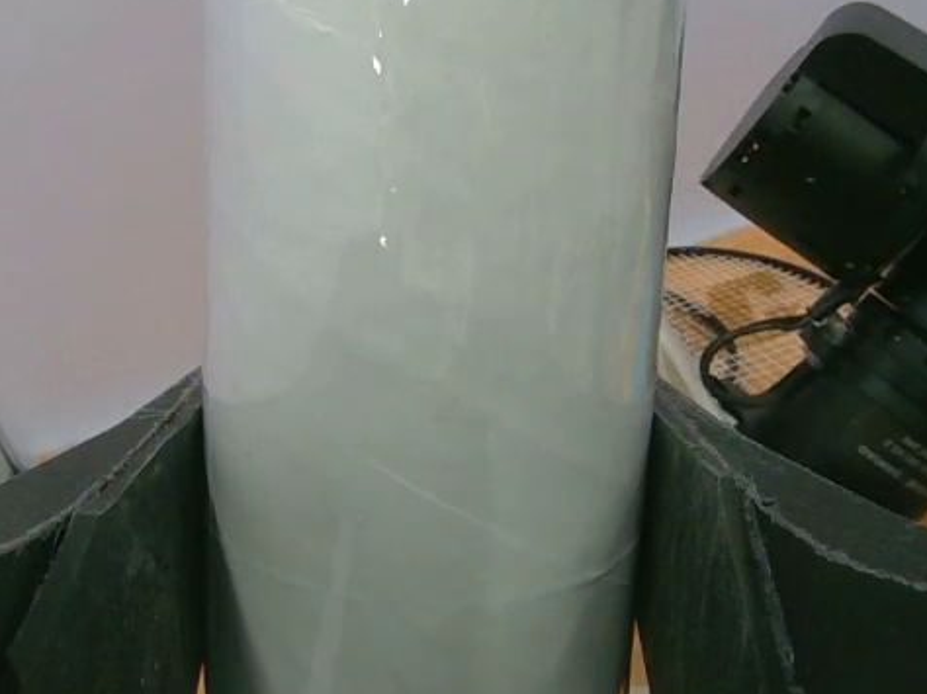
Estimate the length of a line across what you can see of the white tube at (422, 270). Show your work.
Actual span ≈ 5.2 cm
Opposite edges: (212, 267), (660, 275)
Apparent span = √((660 − 212)² + (275 − 267)²) = 448 px
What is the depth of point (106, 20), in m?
0.606
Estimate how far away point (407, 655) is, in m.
0.093
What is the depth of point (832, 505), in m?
0.088
